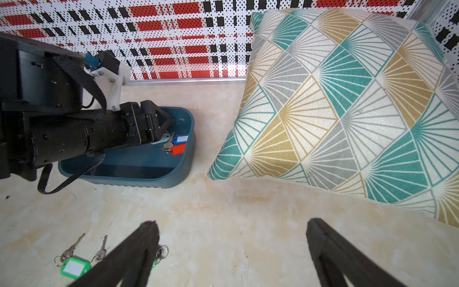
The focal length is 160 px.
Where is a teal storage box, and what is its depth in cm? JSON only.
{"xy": [141, 165], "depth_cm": 36.0}
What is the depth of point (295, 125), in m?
0.226
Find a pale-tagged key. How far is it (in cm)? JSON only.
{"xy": [168, 146], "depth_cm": 38.1}
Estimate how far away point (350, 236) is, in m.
0.264
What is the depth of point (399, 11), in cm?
39.3
